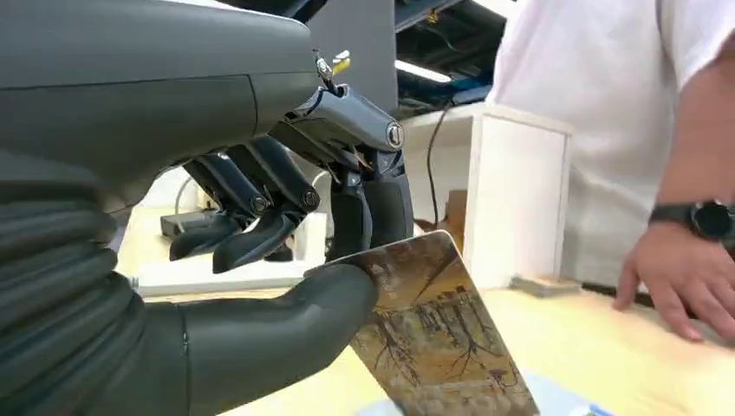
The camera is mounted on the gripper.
<question>Camera distance of the spot at (x=645, y=302)?</question>
<answer>0.483 m</answer>
<question>What distance is the spot at (x=644, y=61) from the camera at?</question>
<answer>0.532 m</answer>
<question>what depth is the spot at (x=642, y=302) at</question>
<answer>0.484 m</answer>
